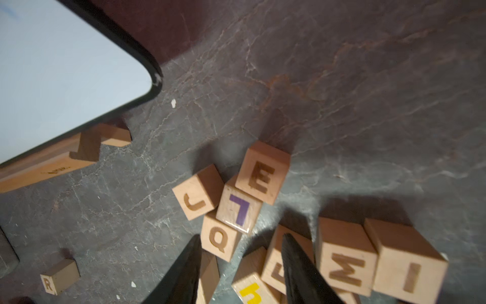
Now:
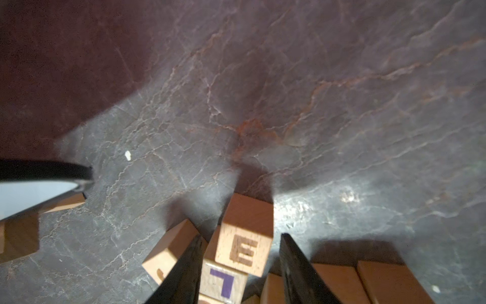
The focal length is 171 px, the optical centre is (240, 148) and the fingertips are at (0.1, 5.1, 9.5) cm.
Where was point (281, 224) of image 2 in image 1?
[295, 175]
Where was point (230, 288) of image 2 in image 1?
[245, 215]
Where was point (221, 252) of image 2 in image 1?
[242, 177]
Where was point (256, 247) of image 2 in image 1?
[273, 174]
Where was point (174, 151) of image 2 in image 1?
[212, 100]
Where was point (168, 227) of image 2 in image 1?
[195, 171]
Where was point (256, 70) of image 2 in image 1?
[289, 33]
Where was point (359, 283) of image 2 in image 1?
[366, 238]
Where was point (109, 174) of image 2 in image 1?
[155, 119]
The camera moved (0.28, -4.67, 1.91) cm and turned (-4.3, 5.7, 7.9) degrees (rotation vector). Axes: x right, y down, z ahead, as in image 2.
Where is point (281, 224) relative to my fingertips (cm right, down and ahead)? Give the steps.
In image 1: (295, 175)
Lens distortion: small
With the camera's turn undone = (295, 175) rotated by (4.3, -5.7, -7.9) degrees = (279, 155)
Shift in y = 155 - 224 = -69 px
Pixels from centre = 155 - 148 = 7 px
Depth = (focal length · move down - pixels from centre · move ahead) / shift = (171 · (-4.67) - 7 · 1.91) / (-69) = (-798.57 - 13.37) / (-69) = -811.94 / (-69) = 11.8 cm
Right of the camera ≈ 2.8 cm
Down from the camera ≈ 4.9 cm
Offset = (right, down, depth) - fingertips = (2.8, 4.9, 11.8) - (0.1, 5.1, 9.5) = (2.7, -0.2, 2.3) cm
Between the fingers? no
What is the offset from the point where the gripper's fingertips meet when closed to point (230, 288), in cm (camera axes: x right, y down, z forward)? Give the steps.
In image 1: (245, 215)
Lens distortion: small
With the camera's turn undone = (245, 215) rotated by (4.3, -5.7, -7.9) degrees = (236, 200)
Shift in y = 200 - 288 = -88 px
Pixels from centre = 200 - 148 = 52 px
Depth = (focal length · move down - pixels from centre · move ahead) / shift = (171 · (-4.67) - 52 · 1.91) / (-88) = (-798.57 - 99.32) / (-88) = -897.89 / (-88) = 10.2 cm
Right of the camera ≈ -0.5 cm
Down from the camera ≈ 7.8 cm
Offset = (right, down, depth) - fingertips = (-0.5, 7.8, 10.2) - (0.1, 5.1, 9.5) = (-0.6, 2.7, 0.7) cm
Between the fingers? no
